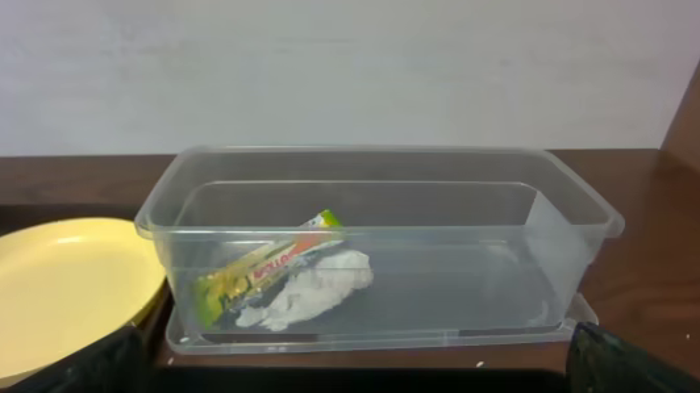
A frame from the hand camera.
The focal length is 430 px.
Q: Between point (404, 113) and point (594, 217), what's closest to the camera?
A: point (594, 217)
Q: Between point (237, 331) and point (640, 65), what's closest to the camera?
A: point (237, 331)
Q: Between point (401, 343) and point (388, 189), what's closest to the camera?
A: point (401, 343)
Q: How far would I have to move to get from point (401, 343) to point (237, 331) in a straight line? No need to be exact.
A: 5 in
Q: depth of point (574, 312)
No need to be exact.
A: 13 in
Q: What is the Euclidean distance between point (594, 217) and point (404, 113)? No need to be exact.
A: 14 in
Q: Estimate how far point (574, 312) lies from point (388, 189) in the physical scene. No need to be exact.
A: 7 in
